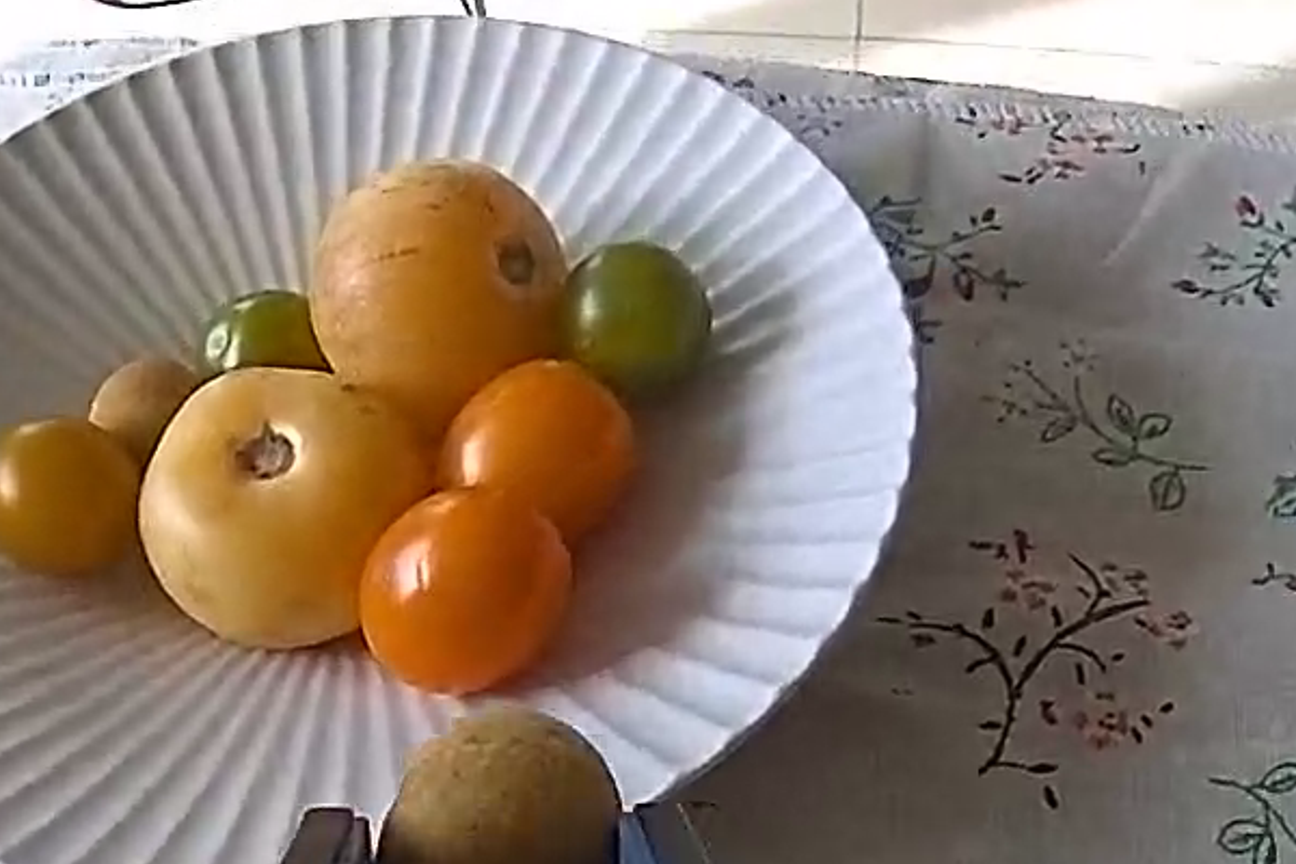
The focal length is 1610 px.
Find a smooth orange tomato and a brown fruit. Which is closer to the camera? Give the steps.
Smooth orange tomato: pixel (461, 590), depth ≈ 24.1 cm
Brown fruit: pixel (437, 268), depth ≈ 27.3 cm
Compare the depths: 24.1 < 27.3
Closer to the camera: smooth orange tomato
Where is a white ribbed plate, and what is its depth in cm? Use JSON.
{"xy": [76, 737], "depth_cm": 25.0}
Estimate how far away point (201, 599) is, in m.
0.262
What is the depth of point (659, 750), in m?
0.225
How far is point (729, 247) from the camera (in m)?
0.298
